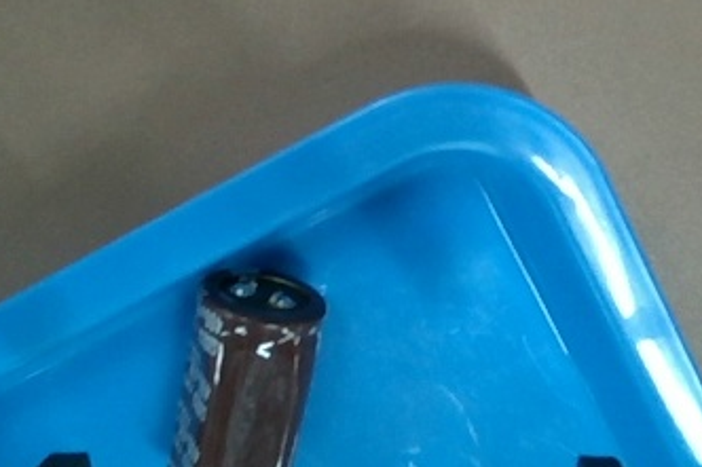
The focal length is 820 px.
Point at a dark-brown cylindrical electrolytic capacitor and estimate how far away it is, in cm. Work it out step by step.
Position in the image: (259, 320)
Edge pixels: (180, 400), (299, 422)
Apparent size = sqrt((299 - 180)^2 + (422 - 400)^2) = 121 px
Real size: about 2.8 cm
Distance = focal length * real size / apparent size = 820 * 2.8 / 121 = 19.0 cm
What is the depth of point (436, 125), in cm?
16.5
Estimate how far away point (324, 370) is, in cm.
21.1
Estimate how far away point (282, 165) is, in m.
0.17
